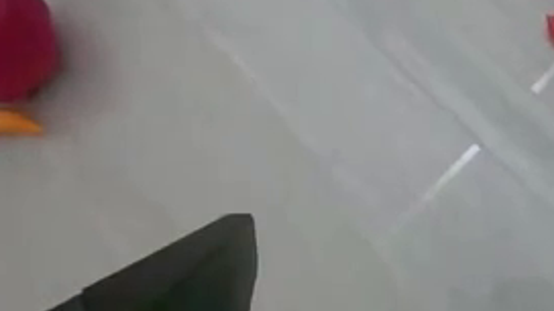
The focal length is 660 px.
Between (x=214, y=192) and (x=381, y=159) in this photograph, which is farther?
(x=214, y=192)

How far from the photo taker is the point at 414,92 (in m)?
0.307

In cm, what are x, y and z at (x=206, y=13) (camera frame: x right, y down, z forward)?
(-3.5, -7.5, 35.5)

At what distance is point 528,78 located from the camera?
0.290m

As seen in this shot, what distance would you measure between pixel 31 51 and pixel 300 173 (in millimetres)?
146

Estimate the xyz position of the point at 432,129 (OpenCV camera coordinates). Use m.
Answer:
(0.073, -0.012, 0.300)

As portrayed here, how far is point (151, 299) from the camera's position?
77 millimetres

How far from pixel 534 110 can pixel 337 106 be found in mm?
93

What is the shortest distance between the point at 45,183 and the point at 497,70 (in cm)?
23.4

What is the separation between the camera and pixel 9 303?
35.5 cm

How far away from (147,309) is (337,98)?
0.252m

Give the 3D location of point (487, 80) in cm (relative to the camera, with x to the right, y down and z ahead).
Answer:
(9.8, -3.5, 29.6)

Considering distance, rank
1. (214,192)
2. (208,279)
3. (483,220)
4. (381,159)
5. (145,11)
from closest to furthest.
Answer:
(208,279) < (483,220) < (381,159) < (214,192) < (145,11)

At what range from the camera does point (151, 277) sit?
0.276ft

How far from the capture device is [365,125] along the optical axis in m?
0.312

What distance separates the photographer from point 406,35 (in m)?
0.315

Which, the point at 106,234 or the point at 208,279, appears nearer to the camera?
the point at 208,279

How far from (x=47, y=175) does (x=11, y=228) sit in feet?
0.103

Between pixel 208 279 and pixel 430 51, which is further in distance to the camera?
pixel 430 51

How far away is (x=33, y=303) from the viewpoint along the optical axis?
35.0 cm

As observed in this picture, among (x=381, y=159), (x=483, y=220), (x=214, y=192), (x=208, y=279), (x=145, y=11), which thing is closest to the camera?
(x=208, y=279)

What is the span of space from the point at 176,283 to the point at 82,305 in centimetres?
1.0

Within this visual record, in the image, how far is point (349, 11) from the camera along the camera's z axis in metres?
0.328
